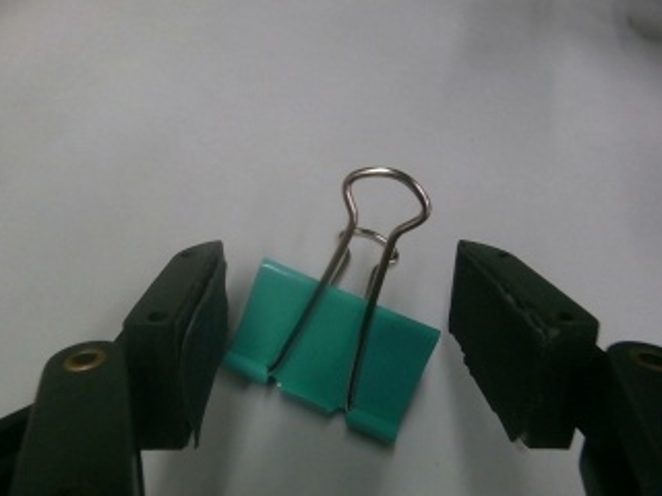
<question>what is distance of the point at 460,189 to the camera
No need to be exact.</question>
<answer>The depth is 16 cm.</answer>
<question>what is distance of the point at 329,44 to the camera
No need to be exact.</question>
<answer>The depth is 19 cm.</answer>
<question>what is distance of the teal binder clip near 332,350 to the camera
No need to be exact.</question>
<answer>The depth is 10 cm.</answer>
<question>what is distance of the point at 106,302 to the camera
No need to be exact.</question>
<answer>The depth is 11 cm.</answer>
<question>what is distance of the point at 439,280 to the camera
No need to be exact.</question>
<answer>The depth is 13 cm.</answer>
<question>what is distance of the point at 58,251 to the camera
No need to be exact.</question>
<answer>The depth is 11 cm.</answer>
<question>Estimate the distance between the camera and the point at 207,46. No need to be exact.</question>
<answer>18 cm or so.</answer>
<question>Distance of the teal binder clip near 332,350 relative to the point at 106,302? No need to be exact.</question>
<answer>I'd say 6 cm.</answer>
